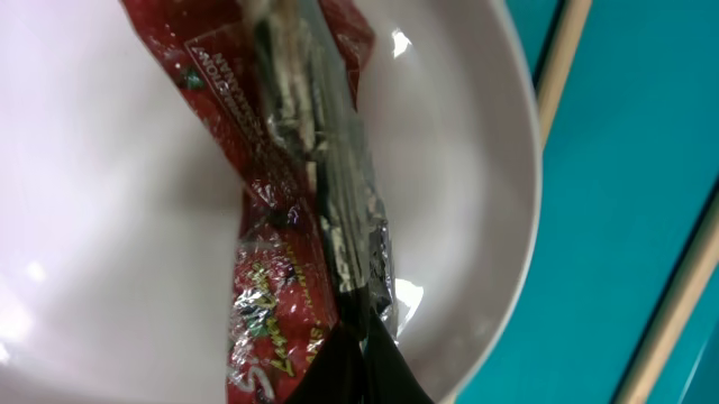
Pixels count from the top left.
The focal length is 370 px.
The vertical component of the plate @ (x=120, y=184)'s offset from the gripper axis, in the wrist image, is 32 millimetres up.
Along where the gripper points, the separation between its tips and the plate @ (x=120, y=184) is 23 millimetres.
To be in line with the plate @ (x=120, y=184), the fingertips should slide 67 millimetres left.
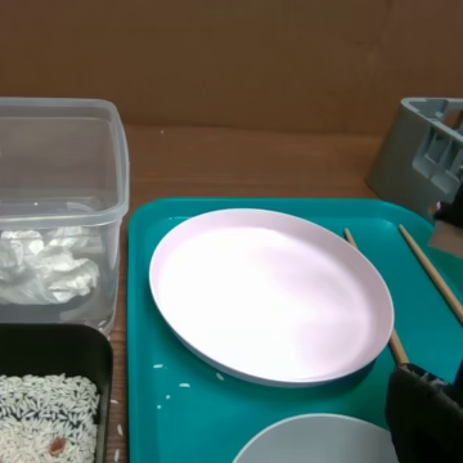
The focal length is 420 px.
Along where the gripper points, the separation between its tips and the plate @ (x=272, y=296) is 206 millimetres.
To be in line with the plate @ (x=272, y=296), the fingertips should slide 66 millimetres right.
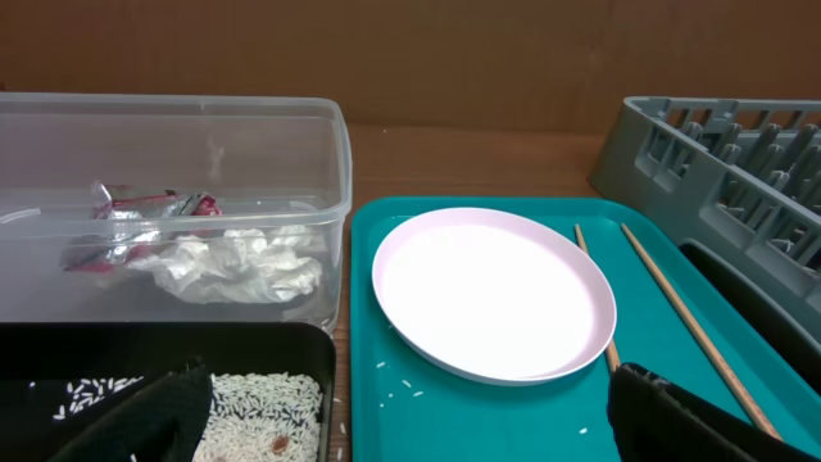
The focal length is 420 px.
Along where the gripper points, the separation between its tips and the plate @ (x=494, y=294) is 207 millimetres.
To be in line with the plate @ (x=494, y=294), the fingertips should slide 66 millimetres right.
